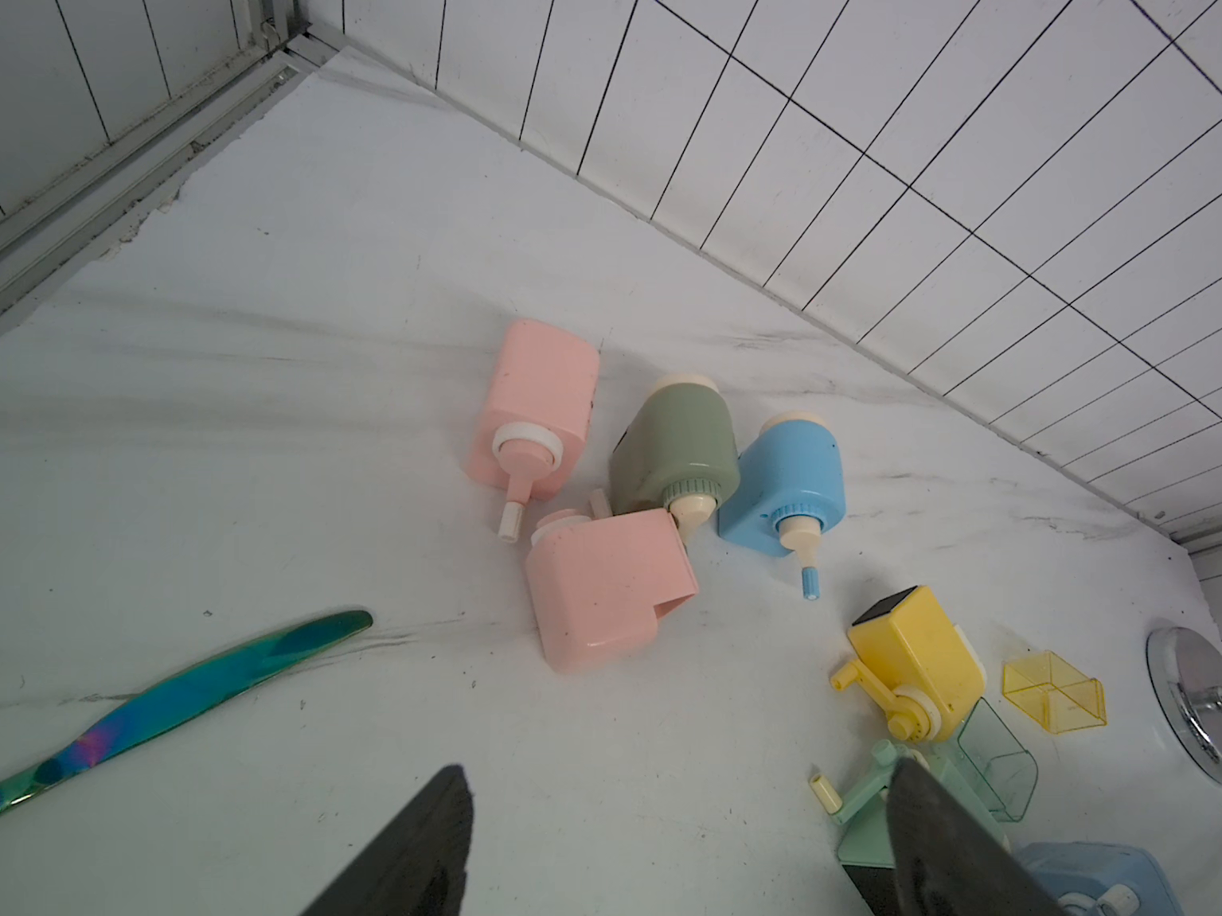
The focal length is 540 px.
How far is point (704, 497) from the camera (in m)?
0.304
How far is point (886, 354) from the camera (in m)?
0.599
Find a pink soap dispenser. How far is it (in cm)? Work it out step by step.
Position in the image: (532, 422)
Edge pixels: (499, 533), (563, 331)
Apparent size = √((563 − 499)² + (533 − 331)²) = 212 px
True size ≈ 10.9 cm
Depth = focal length × true size / apparent size = 540 × 10.9 / 212 = 27.8 cm
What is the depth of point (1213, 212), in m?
0.443
